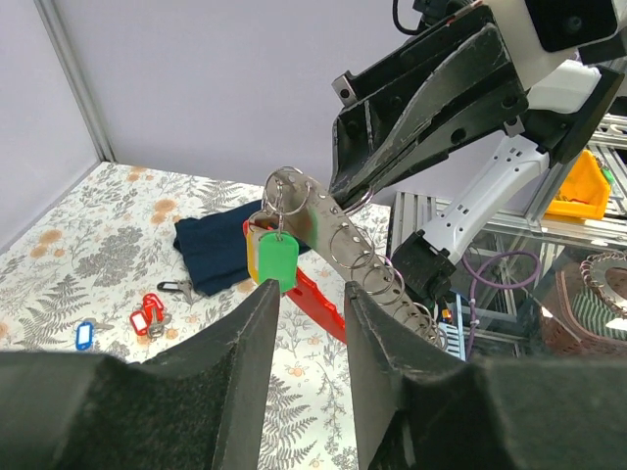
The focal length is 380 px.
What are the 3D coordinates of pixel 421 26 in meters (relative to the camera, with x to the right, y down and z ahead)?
(0.081, -0.163, 0.288)

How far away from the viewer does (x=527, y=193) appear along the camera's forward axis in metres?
0.805

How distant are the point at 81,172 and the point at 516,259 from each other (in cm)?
98.4

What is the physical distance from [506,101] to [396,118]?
60 mm

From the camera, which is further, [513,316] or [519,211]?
[519,211]

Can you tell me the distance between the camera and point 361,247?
0.190 meters

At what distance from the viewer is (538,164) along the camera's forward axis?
504mm

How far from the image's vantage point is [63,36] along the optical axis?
76.5 cm

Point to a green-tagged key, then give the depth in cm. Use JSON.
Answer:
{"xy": [277, 262], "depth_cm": 20.5}

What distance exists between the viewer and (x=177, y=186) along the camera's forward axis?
0.867 metres

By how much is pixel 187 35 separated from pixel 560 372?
0.847m

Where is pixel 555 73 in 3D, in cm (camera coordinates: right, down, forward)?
(25.7, -17.8, 40.2)

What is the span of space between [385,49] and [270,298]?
672mm

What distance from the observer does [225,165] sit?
3.022 ft

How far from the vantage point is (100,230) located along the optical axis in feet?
2.487

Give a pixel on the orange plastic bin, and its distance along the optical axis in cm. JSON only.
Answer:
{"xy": [576, 186], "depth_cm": 88.8}

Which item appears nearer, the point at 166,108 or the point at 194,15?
the point at 194,15

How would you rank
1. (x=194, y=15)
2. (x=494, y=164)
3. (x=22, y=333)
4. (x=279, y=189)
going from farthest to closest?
(x=194, y=15), (x=22, y=333), (x=494, y=164), (x=279, y=189)

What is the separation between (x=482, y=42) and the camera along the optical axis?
190mm

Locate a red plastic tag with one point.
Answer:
(315, 294)
